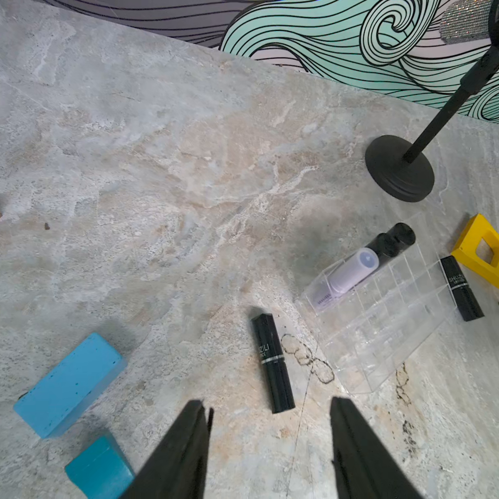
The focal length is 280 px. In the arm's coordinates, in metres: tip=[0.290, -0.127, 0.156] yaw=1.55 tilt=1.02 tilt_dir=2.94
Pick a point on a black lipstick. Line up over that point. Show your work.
Black lipstick: pixel (461, 287)
Going straight down, the gripper lands at: (216, 421)
Offset right in the picture ≈ 0.281 m
Offset up in the picture ≈ 0.133 m
Picture right, in the arm's axes = (cos(yaw), sin(yaw)) = (cos(1.55), sin(1.55)) = (0.021, 1.000)
Picture up, in the arm's axes = (-sin(yaw), cos(yaw)) = (-1.000, 0.021)
Move = offset right · picture right + offset up · picture up = 0.281 · (0.021, 1.000) + 0.133 · (-1.000, 0.021) = (-0.127, 0.284) m
Target = tip + move = (0.290, -0.127) + (-0.127, 0.284) = (0.163, 0.157) m
Length of the move = √((-0.127)² + 0.284²) = 0.311 m
Lined up before moving (within 0.02 m)? 0.311 ≥ 0.02, so no
